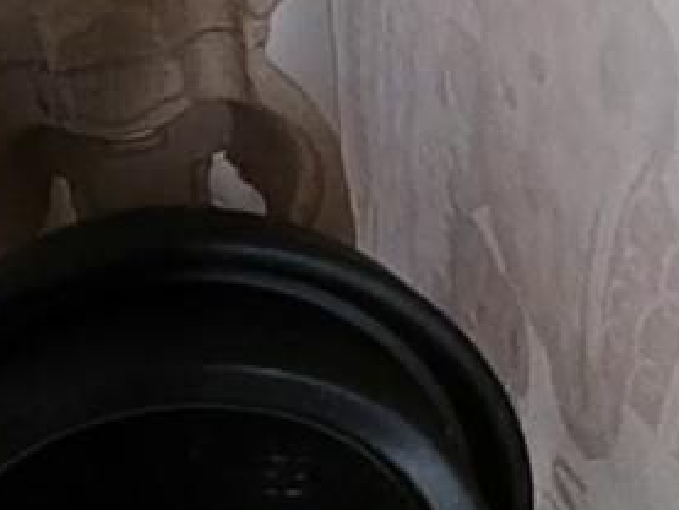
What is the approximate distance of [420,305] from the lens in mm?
92

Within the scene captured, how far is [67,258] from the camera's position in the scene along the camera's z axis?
0.271ft

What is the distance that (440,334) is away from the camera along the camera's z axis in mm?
93

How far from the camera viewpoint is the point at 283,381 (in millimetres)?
75

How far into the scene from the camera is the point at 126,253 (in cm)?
8.3

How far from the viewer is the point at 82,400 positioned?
0.071m

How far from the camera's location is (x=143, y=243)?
3.30 inches
